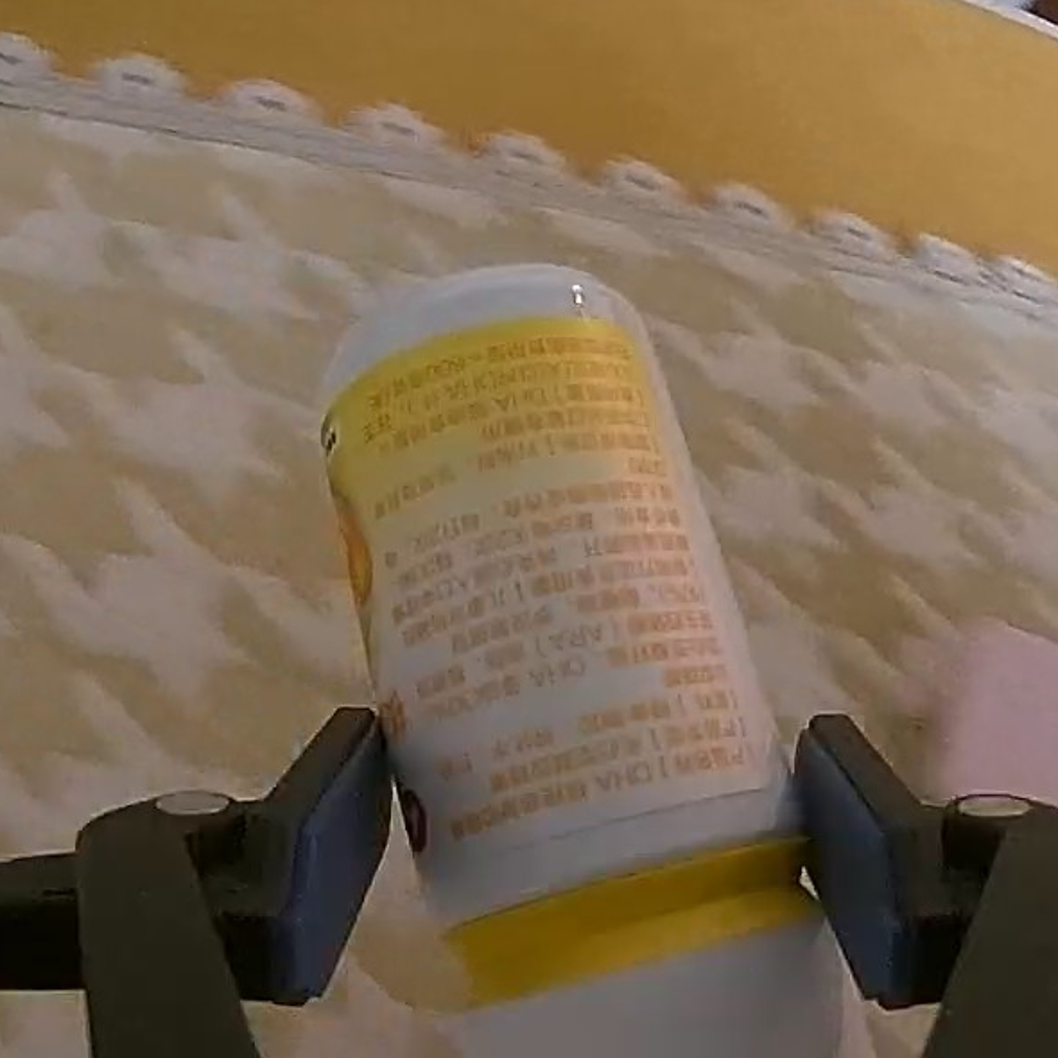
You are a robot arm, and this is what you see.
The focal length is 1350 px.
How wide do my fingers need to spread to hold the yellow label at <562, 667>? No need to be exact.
4 cm
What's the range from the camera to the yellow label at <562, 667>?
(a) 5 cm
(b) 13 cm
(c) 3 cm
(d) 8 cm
b
